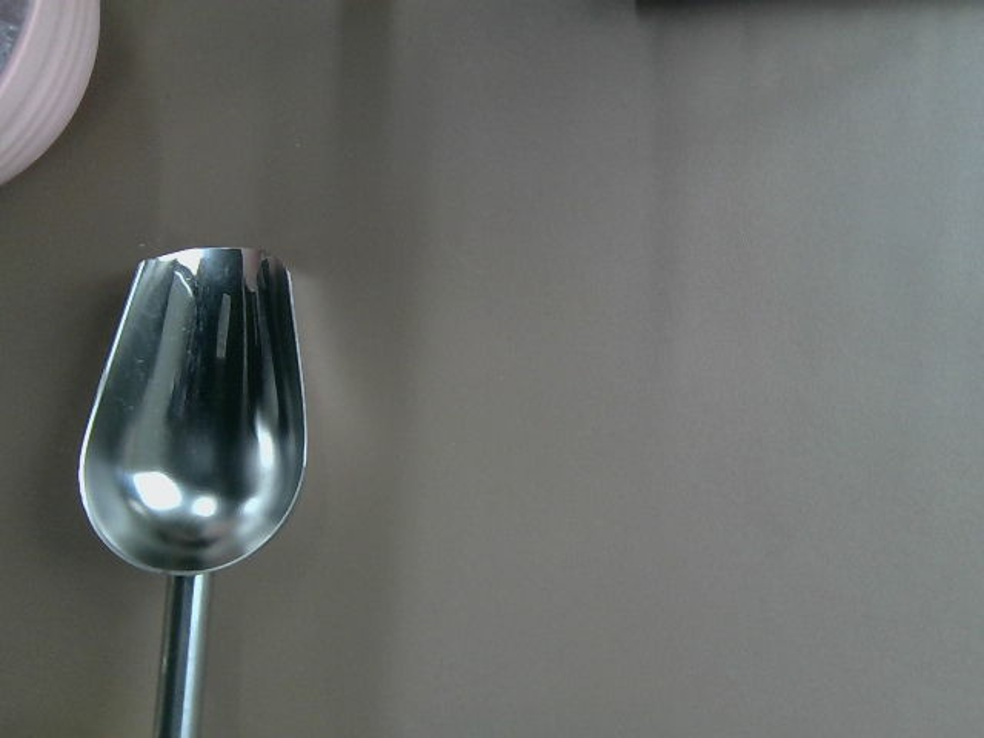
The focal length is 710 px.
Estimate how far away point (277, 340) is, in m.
0.328
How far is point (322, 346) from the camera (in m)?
0.342
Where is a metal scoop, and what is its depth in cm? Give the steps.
Location: (191, 415)
Opposite edges: (80, 492), (299, 492)
Span in the image = 299 − 80 = 219 px
True span ≈ 9.0 cm
Depth = focal length × true span / span in the image = 710 × 9.0 / 219 = 29.2 cm
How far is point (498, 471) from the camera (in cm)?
34.1
